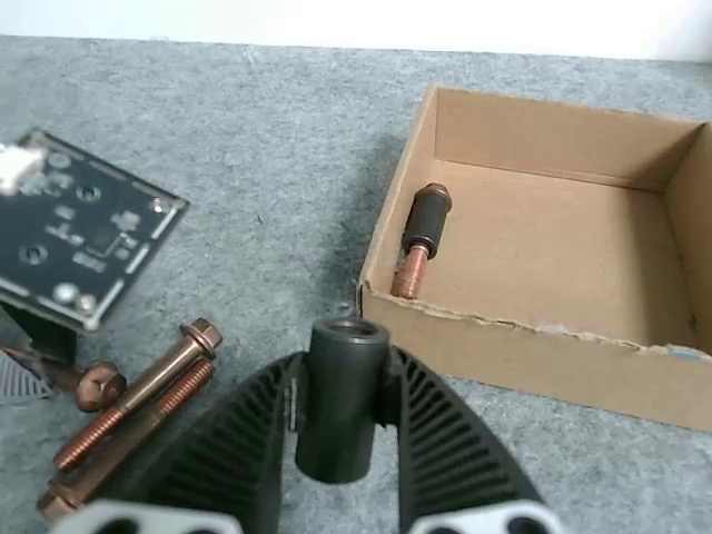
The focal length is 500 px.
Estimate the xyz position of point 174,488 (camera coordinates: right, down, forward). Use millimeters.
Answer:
(-29, 33, 75)

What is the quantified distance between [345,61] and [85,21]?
22.2 cm

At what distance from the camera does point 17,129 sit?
1.097 feet

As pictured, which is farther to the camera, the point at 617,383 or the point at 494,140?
the point at 494,140

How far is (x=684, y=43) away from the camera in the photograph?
1.331 feet

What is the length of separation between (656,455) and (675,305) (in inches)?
3.17

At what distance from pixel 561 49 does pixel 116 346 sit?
39.4 cm

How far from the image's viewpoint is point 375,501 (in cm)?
17.9

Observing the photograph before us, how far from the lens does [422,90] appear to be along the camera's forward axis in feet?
1.230

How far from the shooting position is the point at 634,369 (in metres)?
0.177

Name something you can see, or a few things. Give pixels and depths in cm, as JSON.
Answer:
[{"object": "sleeve", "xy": [339, 417], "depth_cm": 10.8}, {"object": "box", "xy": [523, 346], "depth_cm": 18.3}]

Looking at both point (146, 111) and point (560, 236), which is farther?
point (146, 111)

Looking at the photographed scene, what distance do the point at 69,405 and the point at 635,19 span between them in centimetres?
45.5

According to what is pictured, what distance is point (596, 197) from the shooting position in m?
0.292

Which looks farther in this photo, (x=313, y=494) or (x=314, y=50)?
(x=314, y=50)

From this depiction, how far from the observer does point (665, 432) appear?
0.199 metres

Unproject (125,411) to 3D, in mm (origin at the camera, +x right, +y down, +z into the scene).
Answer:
(-94, 56, 195)

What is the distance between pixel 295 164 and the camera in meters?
0.312
